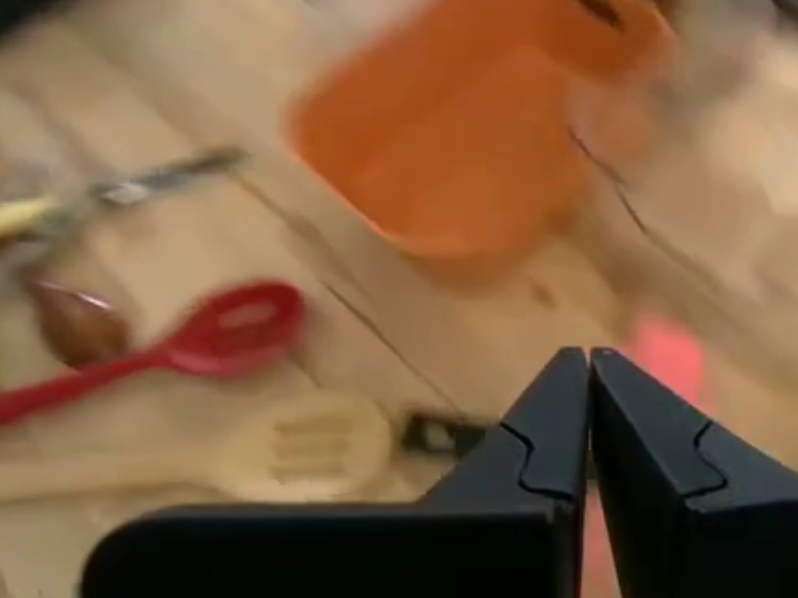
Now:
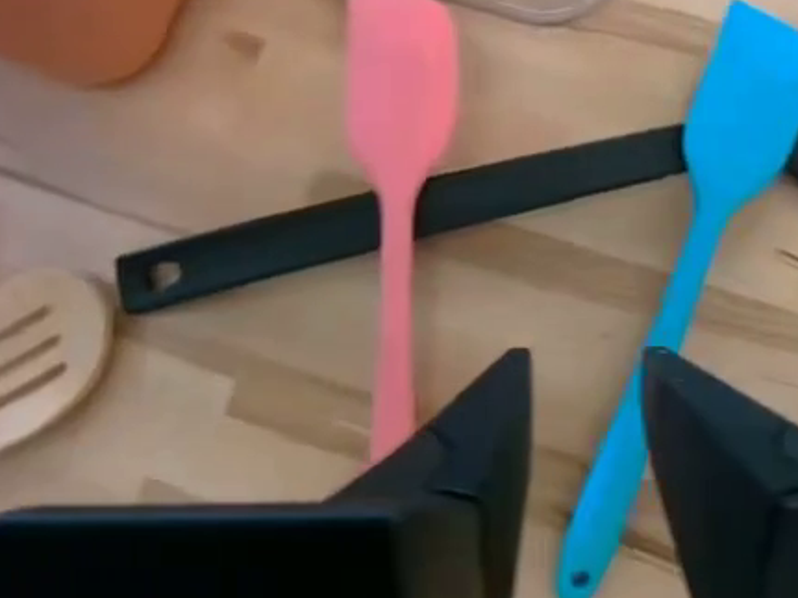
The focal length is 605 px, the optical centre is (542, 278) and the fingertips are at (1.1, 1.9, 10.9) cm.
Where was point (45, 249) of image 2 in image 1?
[363, 379]
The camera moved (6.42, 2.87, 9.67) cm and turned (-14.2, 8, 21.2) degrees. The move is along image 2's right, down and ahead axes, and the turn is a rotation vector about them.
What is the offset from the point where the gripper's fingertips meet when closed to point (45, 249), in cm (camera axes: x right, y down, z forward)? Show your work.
Same point in image 1: (363, 379)
Lens distortion: small
Without the rotation = (363, 379) rotated by (14.2, -8, -21.2) degrees = (297, 308)
Disparity in x = 297 - 45 = 252 px
Pixels from centre = 297 - 542 = -245 px
Depth = (focal length × move right - pixels from centre × move ahead) / disparity = (605 × 6.42 - (-245) × 9.67) / 252 = (3884.1 - (-2369.15)) / 252 = 6253.25 / 252 = 24.8 cm
Right of the camera ≈ -20.7 cm
Down from the camera ≈ -1.2 cm
From the fingertips = (right, down, depth) - fingertips = (-20.7, -1.2, 24.8) - (1.1, 1.9, 10.9) = (-21.8, -3.1, 13.9) cm
Between the fingers? no
